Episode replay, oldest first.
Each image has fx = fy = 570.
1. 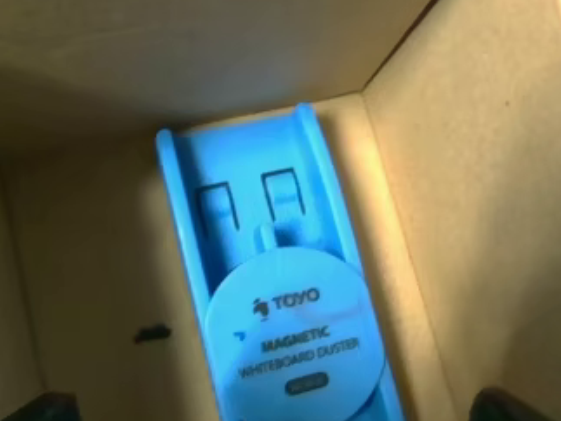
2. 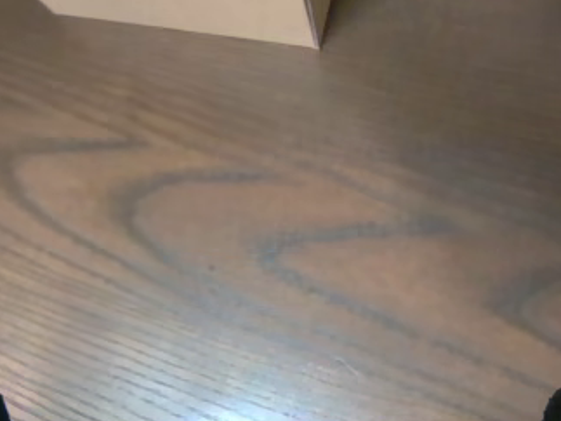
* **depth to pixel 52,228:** 36.3cm
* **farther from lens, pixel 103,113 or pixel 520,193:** pixel 103,113
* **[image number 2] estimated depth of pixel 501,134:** 32.8cm
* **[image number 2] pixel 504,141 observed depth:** 32.7cm
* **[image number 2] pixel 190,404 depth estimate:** 32.7cm
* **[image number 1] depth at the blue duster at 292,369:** 15.9cm
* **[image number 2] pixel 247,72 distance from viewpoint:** 36.1cm
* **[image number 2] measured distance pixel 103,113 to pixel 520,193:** 26.3cm
